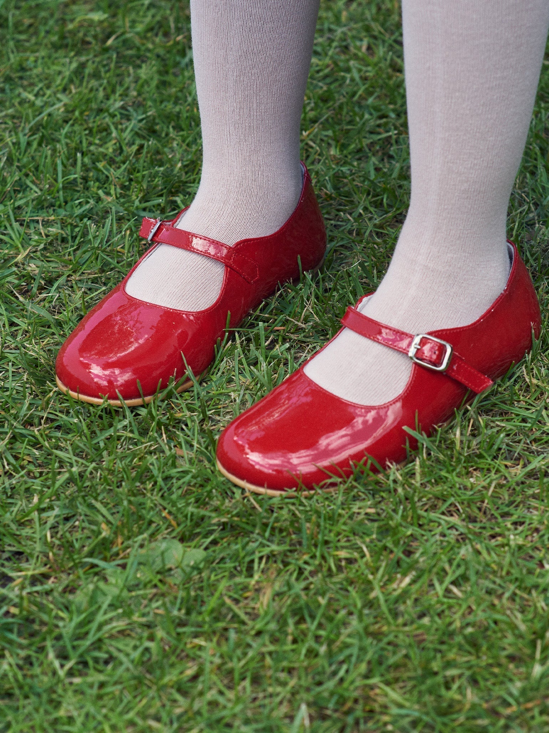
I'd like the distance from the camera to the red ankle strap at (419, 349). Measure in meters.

Around 0.610 meters.

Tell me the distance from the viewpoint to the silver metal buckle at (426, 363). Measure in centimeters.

Approximately 61.1 centimeters.

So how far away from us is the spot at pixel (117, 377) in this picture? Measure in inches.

The camera is 25.6 inches from the spot at pixel (117, 377).

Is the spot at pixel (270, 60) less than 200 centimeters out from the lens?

yes

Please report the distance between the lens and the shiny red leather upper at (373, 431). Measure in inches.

Approximately 23.9 inches.

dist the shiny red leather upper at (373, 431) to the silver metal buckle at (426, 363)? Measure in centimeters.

Roughly 4.6 centimeters in a straight line.

